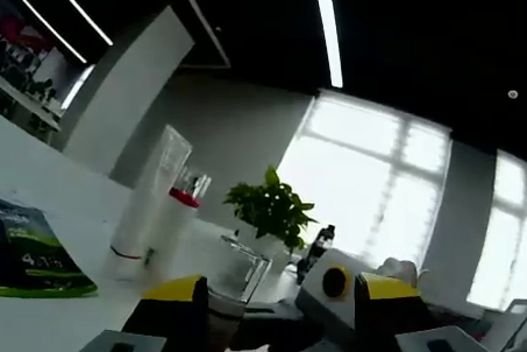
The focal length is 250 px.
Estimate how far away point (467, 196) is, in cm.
205.0
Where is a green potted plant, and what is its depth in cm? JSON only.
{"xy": [270, 208], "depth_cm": 93.6}
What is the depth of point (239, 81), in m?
3.058
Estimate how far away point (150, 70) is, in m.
2.333
